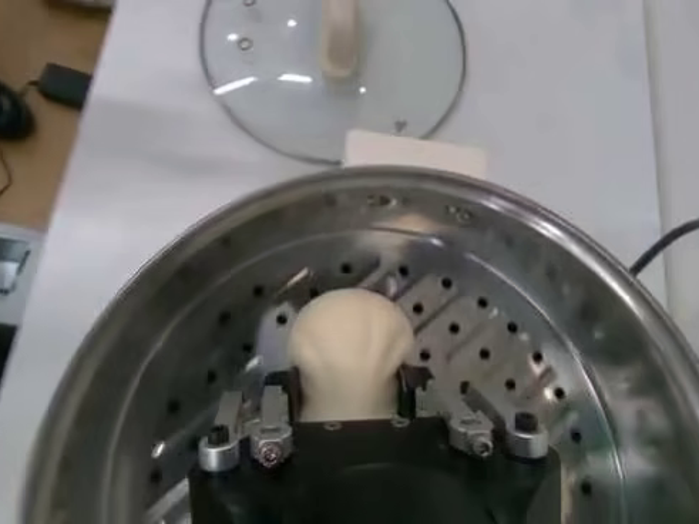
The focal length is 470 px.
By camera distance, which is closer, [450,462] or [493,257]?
[450,462]

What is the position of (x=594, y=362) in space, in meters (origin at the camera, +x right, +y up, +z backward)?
(0.125, -0.052, -0.247)

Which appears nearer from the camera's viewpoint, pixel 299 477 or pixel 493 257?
pixel 299 477

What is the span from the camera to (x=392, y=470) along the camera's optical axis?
139 mm

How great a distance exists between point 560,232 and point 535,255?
0.068 feet

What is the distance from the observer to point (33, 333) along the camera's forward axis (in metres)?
0.386

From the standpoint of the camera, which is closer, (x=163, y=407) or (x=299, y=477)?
(x=299, y=477)

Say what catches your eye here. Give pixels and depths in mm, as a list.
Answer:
- baozi (355, 346): 224 mm

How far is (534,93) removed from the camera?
48.7cm

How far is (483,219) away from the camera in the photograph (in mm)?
243

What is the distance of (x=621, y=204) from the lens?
465mm

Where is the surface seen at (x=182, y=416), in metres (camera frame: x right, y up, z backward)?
(-0.088, -0.081, -0.242)

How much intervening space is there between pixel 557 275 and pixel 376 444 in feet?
0.460

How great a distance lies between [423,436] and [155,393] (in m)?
0.147

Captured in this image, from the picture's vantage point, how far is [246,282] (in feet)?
0.856

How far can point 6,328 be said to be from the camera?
2.770 ft

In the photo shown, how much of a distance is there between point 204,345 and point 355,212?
0.108 m

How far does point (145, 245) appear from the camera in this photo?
1.386ft
